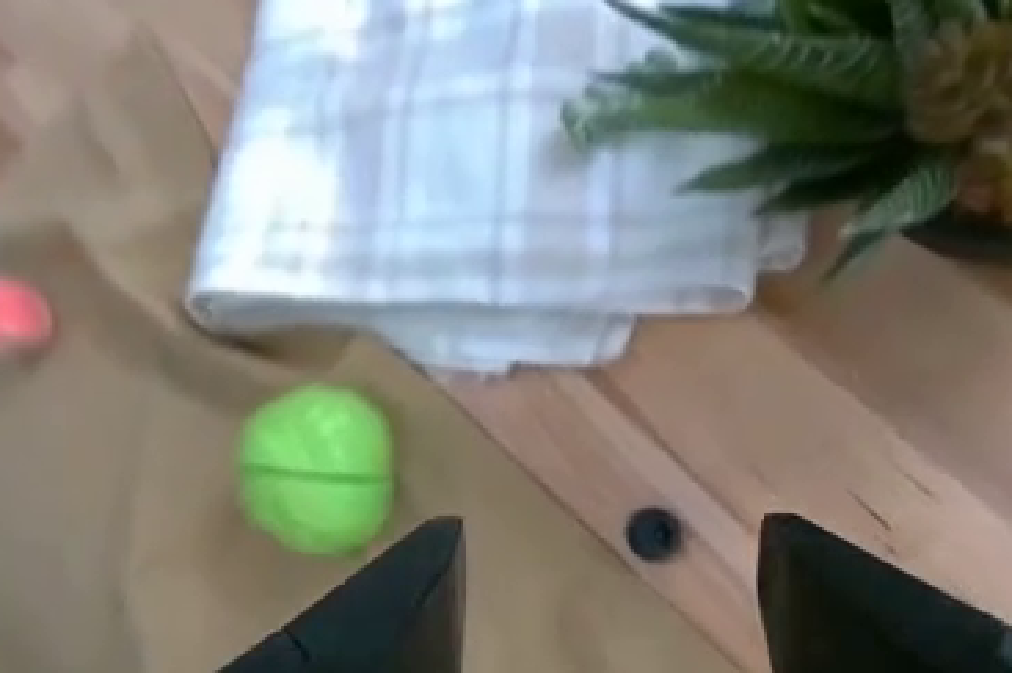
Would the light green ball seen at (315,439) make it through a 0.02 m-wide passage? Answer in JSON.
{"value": false}

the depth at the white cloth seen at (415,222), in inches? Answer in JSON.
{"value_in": 11.4}

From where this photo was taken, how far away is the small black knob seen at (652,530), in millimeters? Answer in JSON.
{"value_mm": 252}

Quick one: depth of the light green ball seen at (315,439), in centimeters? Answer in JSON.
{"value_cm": 27.0}

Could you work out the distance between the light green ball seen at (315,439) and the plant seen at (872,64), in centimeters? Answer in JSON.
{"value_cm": 18.1}

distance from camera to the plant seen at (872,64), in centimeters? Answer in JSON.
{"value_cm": 16.8}

